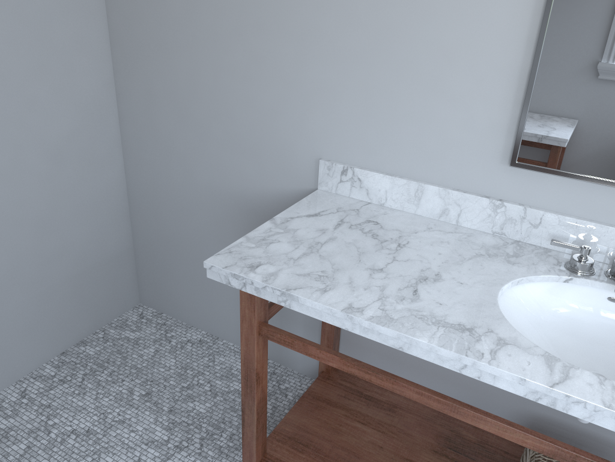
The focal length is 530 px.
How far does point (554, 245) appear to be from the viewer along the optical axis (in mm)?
1540

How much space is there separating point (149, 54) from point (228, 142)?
0.47 metres

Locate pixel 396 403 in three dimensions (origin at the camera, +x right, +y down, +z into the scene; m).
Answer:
(0.33, 0.63, 1.95)

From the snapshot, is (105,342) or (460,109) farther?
(105,342)

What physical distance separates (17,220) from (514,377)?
5.92 ft

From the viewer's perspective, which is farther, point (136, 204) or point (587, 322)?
point (136, 204)

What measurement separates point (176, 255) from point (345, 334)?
0.88 metres

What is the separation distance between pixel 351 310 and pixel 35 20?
1.53m

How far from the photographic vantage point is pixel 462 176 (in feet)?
5.32

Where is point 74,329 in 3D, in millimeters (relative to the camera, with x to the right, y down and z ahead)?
(-1044, 443, 2389)

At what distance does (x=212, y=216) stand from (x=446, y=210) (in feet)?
3.28

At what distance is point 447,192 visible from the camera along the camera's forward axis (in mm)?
1644

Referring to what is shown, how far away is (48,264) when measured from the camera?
7.14 ft

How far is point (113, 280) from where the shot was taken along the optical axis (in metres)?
2.52

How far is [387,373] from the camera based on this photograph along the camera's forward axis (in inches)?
51.1

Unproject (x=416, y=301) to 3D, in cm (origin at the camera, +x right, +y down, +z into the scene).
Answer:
(26, 17, 127)

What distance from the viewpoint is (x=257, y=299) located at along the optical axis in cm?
141

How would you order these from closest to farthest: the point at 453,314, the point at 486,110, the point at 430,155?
the point at 453,314 < the point at 486,110 < the point at 430,155

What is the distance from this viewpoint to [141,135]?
2262 mm

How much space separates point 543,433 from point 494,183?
2.93 ft

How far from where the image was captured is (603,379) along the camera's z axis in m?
1.06

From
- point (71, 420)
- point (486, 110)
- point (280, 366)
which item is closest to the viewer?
point (486, 110)

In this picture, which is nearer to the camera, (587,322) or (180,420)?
(587,322)
